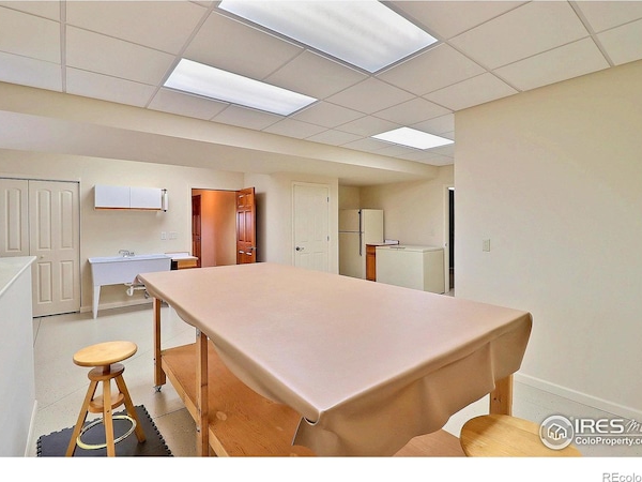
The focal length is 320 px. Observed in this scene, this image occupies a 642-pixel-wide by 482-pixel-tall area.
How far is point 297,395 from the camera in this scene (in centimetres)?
78

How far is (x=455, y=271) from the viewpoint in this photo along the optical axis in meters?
3.07

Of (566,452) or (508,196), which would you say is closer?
(566,452)

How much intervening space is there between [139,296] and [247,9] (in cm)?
500

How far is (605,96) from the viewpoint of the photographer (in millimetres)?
2151

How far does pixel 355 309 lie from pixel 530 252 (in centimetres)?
186

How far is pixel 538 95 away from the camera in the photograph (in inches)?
96.8

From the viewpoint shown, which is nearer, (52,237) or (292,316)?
(292,316)

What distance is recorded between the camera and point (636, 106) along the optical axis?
6.67 ft

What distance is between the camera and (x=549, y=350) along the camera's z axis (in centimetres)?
246

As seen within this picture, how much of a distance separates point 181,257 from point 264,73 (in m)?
3.89

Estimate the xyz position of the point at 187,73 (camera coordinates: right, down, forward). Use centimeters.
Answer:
(-99, -124, 238)

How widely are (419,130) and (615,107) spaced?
5.65 feet

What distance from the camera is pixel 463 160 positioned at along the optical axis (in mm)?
2954

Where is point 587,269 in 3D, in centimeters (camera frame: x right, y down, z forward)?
(194, 21, 226)

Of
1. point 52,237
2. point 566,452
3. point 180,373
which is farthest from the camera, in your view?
point 52,237

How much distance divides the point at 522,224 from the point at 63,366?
14.0ft

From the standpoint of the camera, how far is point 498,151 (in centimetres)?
271

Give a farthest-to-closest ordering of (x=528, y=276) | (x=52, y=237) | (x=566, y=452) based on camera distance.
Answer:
(x=52, y=237)
(x=528, y=276)
(x=566, y=452)

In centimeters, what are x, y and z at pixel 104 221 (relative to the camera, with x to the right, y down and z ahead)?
(-336, -31, 501)

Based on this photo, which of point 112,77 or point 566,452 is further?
point 112,77

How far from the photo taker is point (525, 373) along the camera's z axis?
2.60 meters

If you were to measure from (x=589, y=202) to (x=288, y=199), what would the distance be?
3992 mm
